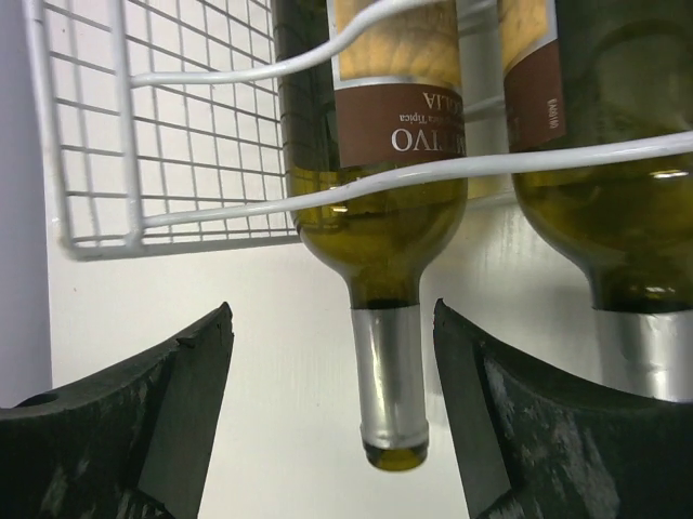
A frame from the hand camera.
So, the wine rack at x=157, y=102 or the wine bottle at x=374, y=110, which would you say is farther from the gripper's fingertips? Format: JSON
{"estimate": "wine rack"}
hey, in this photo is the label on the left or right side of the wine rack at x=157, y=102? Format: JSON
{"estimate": "right"}
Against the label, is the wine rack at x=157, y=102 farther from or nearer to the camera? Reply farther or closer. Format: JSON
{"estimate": "farther"}
